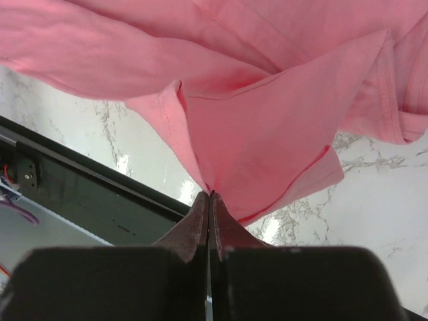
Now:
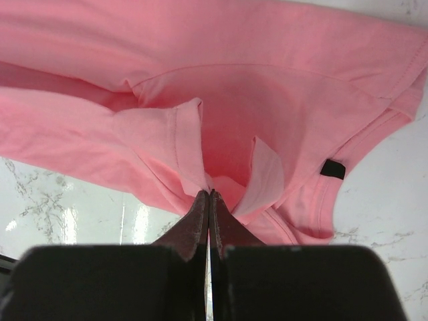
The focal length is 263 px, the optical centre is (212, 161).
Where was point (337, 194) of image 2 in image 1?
out of view
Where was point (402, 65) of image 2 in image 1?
out of view
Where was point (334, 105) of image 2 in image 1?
out of view
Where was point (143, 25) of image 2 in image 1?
out of view
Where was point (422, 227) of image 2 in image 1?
out of view
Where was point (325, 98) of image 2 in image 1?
out of view
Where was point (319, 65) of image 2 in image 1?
out of view
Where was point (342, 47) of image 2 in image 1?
out of view
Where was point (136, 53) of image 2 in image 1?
out of view
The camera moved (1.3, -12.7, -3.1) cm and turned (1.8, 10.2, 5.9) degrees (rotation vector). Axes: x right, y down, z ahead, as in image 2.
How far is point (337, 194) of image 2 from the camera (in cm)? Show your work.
Match in image 1: out of view, so can't triangulate
Depth by eye ≈ 25.9 cm
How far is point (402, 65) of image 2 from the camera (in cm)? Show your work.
Match in image 1: out of view, so can't triangulate
Depth by eye ≈ 19.1 cm
